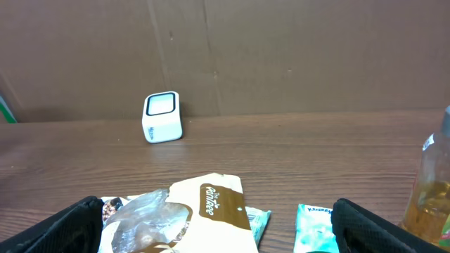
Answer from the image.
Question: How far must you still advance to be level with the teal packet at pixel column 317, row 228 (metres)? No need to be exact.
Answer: 0.11 m

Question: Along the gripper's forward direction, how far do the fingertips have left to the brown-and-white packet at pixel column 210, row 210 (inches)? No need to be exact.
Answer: 5 in

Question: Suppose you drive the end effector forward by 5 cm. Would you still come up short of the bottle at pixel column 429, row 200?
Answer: Yes

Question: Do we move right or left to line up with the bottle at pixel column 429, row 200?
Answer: Right

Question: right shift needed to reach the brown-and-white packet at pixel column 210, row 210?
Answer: No

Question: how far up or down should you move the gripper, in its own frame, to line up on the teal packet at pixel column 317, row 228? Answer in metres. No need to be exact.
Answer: 0.14 m down

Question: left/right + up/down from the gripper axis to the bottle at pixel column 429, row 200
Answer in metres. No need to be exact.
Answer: 0.19 m to the right / 0.08 m down

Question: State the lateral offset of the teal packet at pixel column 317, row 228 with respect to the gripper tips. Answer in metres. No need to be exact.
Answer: 0.11 m to the right

